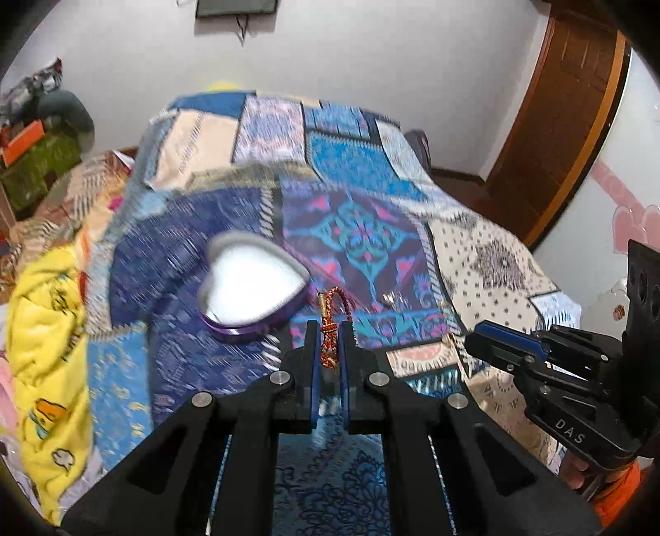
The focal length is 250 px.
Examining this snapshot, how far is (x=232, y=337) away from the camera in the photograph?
19.1 centimetres

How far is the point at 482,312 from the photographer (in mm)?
266

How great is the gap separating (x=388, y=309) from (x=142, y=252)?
0.28m

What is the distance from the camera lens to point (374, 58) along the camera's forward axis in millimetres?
1060

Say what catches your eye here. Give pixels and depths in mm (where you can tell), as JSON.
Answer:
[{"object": "red-orange bangle", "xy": [330, 325]}, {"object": "heart-shaped box", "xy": [256, 284], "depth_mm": 215}]

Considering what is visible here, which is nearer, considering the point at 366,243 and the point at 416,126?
the point at 366,243

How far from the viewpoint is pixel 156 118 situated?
0.44 meters

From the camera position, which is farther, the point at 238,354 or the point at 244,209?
the point at 244,209

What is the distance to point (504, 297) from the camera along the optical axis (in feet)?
0.88

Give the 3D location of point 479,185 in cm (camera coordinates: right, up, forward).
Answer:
(135.1, 73.1, 194.7)

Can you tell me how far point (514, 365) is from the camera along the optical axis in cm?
11.1

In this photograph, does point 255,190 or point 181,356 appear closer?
point 181,356

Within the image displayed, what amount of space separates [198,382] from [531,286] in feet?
1.37

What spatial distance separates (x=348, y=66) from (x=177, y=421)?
5.070 feet

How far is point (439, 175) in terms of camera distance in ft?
6.12

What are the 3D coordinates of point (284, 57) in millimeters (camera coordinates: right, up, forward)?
(-243, 1084, 972)

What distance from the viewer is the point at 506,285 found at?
0.28m

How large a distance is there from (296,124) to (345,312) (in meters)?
0.56
